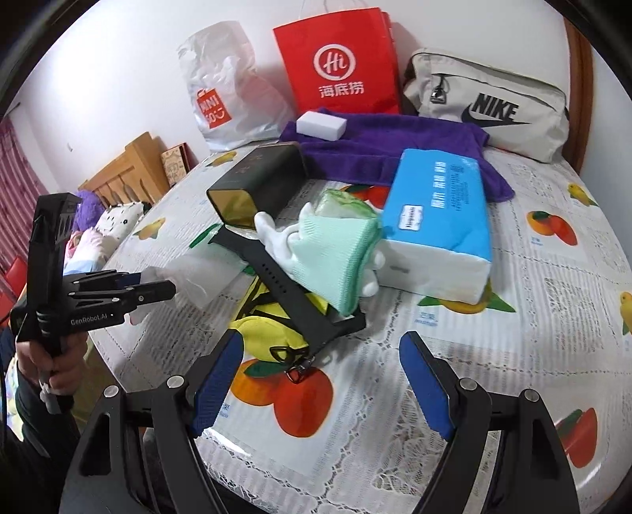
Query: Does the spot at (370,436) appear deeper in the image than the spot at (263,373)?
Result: Nope
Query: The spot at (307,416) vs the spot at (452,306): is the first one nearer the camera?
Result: Yep
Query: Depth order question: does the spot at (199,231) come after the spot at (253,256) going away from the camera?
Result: Yep
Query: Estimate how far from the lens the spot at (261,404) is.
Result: Approx. 15.6 centimetres
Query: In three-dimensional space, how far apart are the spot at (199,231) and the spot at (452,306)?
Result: Approx. 33.4 centimetres
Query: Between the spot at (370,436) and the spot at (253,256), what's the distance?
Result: Approx. 18.3 centimetres
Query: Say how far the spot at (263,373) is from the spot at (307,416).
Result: Approx. 4.9 centimetres
